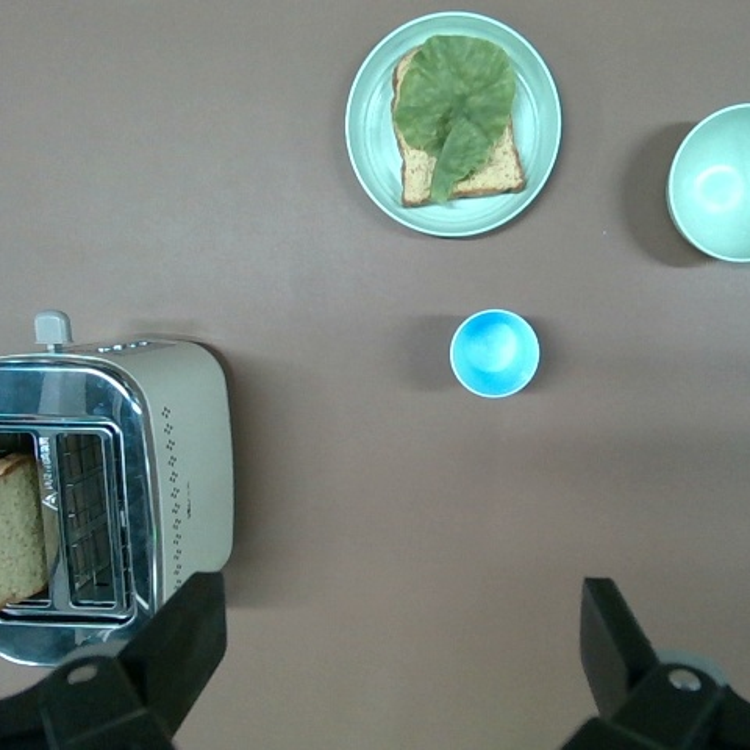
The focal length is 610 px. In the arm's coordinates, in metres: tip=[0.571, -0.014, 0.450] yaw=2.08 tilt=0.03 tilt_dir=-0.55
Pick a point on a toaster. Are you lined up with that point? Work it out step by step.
Toaster: at (122, 421)
Spot straight below the gripper: (446, 395)
Offset right in the picture ~ -0.236 m
Offset up in the picture ~ 0.009 m (measured in the arm's xy plane; from this camera angle, the point appears below the landing spot)
Picture right, in the arm's axes = (cos(yaw), sin(yaw)) = (cos(2.08), sin(2.08)) = (-0.487, 0.873)
Picture up, in the arm's axes = (-sin(yaw), cos(yaw)) = (-0.873, -0.487)
Move = offset right * picture right + offset up * picture up = -0.236 * (-0.487, 0.873) + 0.009 * (-0.873, -0.487) = (0.107, -0.210) m
Target = tip + move = (0.571, -0.014) + (0.107, -0.210) = (0.678, -0.224) m
Length of the move = sqrt(0.107**2 + (-0.210)**2) = 0.236 m
Lined up (within 0.02 m)? 0.236 >= 0.02, so no
